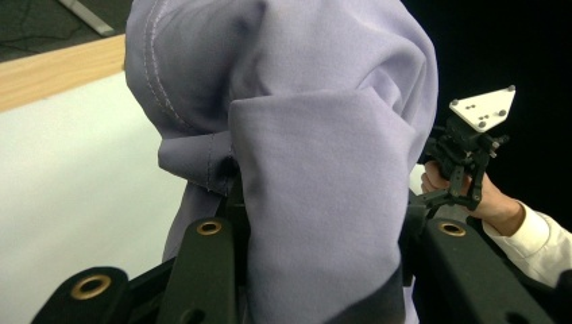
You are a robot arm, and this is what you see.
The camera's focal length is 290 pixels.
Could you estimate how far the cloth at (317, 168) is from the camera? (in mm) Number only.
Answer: 72
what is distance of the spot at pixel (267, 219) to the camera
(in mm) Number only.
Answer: 70
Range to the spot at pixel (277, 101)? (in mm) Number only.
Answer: 74
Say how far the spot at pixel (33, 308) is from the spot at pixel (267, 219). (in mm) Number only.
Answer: 281
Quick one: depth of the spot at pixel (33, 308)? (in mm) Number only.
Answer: 237
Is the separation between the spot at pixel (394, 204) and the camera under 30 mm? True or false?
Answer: false
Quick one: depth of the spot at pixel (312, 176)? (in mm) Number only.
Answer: 72
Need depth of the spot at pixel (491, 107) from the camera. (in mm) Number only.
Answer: 328
